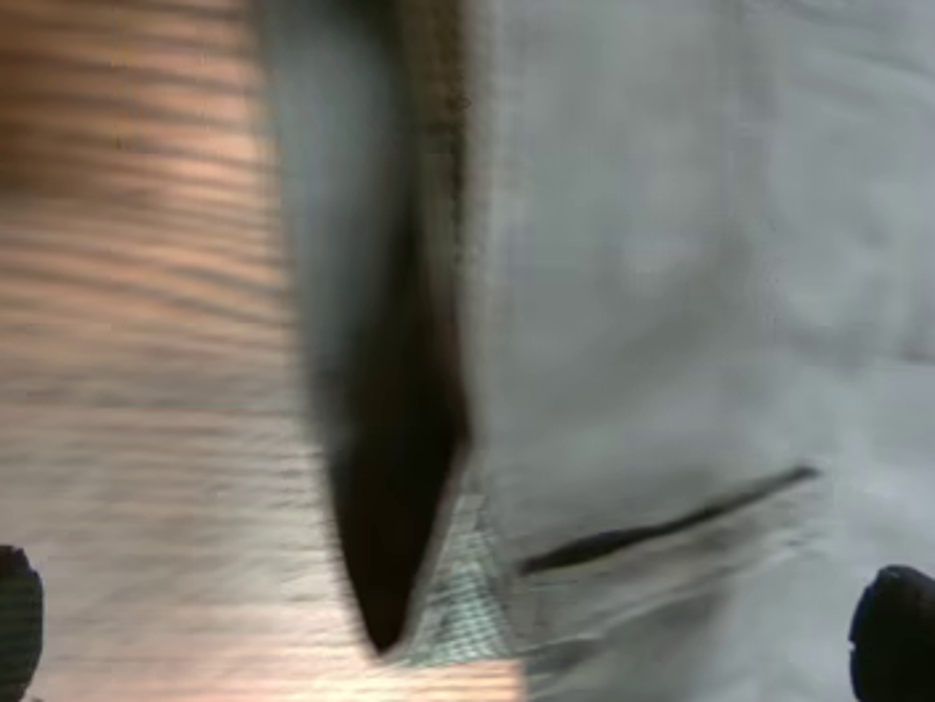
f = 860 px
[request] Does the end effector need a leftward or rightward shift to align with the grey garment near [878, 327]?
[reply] Right
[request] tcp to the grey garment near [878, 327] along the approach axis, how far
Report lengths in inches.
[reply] 3.6 in
